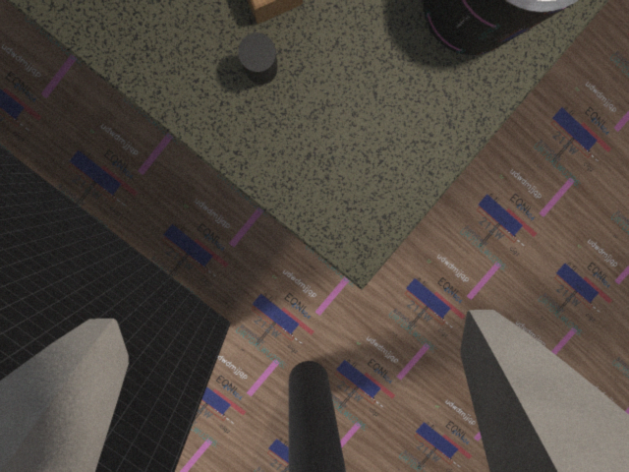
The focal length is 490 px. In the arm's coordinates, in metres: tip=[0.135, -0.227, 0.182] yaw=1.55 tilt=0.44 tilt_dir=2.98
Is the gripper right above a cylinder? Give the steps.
Cylinder: at (258, 58)
Where the gripper would land: (290, 230)
Error right in the image ≈ -0.016 m
Error up in the image ≈ 0.118 m
Image right, in the arm's axes = (cos(yaw), sin(yaw)) = (cos(1.55), sin(1.55)) = (0.021, 1.000)
Image up, in the arm's axes = (-sin(yaw), cos(yaw)) = (-1.000, 0.021)
Move = error right × image right + error up × image up = -0.016 × (0.021, 1.000) + 0.118 × (-1.000, 0.021) = (-0.118, -0.014) m
Target = tip + move = (0.135, -0.227) + (-0.118, -0.014) = (0.017, -0.241) m
Length of the move = √((-0.118)² + (-0.014)²) = 0.119 m
Lined up (within 0.02 m)? 0.119 ≥ 0.02, so no
